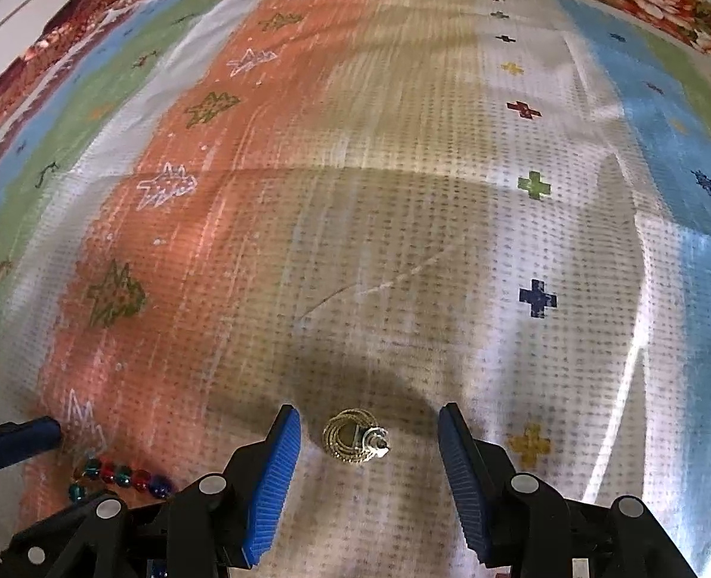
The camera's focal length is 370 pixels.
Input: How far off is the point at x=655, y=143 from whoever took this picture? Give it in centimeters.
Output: The depth of the point at x=655, y=143 is 16.5 centimeters.
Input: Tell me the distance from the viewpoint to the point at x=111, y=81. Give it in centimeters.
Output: The distance between the lens and the point at x=111, y=81 is 25.7 centimeters.
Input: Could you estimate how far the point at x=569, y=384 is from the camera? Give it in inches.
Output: The estimated depth of the point at x=569, y=384 from the camera is 4.4 inches.
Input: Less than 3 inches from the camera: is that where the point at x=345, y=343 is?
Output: No
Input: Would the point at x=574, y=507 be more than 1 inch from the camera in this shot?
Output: Yes
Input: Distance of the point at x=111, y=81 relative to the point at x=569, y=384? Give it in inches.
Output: The distance of the point at x=569, y=384 from the point at x=111, y=81 is about 16.7 inches.
